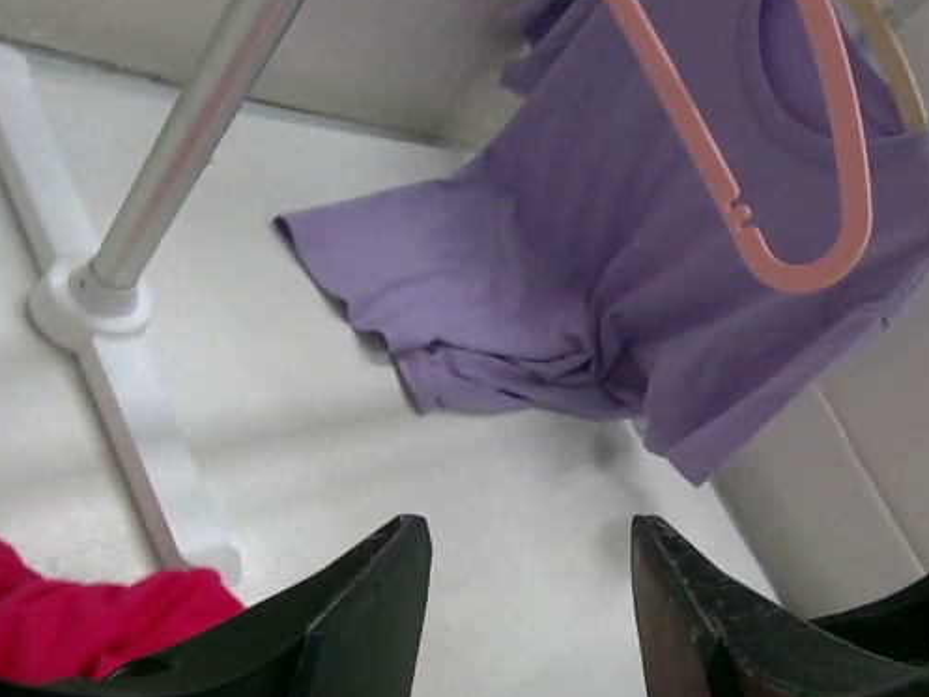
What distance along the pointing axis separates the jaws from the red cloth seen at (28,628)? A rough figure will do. About 4 centimeters, forward only.
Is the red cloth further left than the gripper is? Yes
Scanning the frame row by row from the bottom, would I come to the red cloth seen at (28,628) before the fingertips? Yes.
